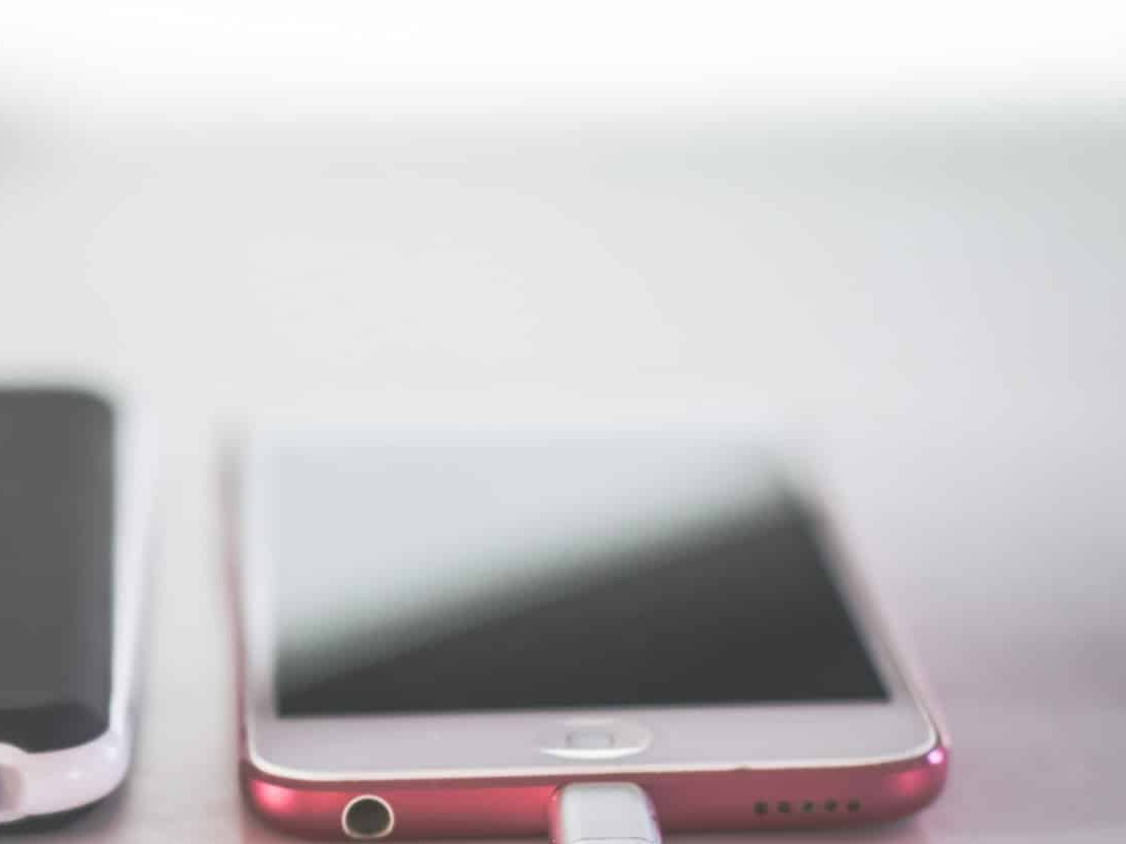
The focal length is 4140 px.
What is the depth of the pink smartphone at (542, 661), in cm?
35.9
